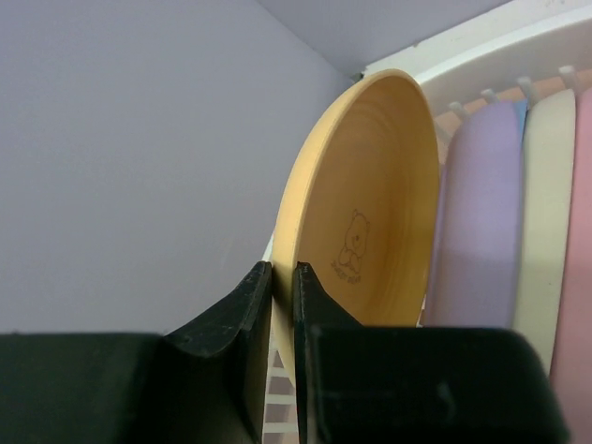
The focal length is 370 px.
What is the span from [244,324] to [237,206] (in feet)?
1.33

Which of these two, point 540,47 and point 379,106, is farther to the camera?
point 540,47

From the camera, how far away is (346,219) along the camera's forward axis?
0.19 metres

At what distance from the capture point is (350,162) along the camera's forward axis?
0.18 m

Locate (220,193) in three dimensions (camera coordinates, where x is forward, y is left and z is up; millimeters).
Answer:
(467, 96, 36)

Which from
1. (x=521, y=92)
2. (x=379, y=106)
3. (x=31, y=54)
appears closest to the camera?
(x=379, y=106)

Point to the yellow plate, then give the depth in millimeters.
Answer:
(370, 205), 205 millimeters

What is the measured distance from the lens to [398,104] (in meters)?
0.18

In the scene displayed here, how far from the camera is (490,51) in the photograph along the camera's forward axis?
213 millimetres

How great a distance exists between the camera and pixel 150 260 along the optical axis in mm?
414

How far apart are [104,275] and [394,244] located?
31.0 cm

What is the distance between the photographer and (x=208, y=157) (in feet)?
1.50

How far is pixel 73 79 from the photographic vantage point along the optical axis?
373mm

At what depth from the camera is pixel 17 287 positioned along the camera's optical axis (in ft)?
1.12

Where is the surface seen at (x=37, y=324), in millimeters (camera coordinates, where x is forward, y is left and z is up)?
(349, 250, -99)

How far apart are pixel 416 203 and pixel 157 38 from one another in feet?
1.20

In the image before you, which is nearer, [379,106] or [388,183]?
[379,106]
